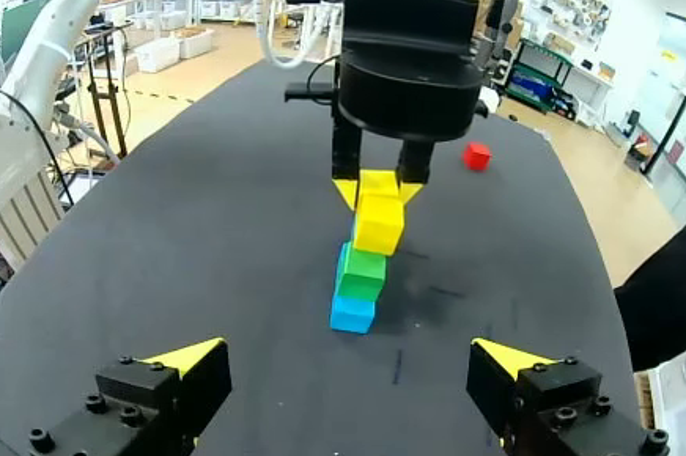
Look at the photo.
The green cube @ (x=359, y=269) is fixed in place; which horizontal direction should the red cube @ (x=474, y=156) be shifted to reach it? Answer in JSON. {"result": "left"}
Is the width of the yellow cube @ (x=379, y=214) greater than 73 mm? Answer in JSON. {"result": false}
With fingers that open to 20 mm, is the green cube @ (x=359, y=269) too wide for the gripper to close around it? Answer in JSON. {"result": true}
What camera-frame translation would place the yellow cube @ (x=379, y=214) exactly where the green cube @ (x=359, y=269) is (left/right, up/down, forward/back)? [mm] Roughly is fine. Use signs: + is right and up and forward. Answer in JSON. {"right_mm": -14, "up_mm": -39, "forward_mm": 1}
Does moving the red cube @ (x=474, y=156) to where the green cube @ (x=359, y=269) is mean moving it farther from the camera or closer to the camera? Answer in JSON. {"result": "closer"}
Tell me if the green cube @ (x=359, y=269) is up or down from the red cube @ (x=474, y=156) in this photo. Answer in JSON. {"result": "down"}
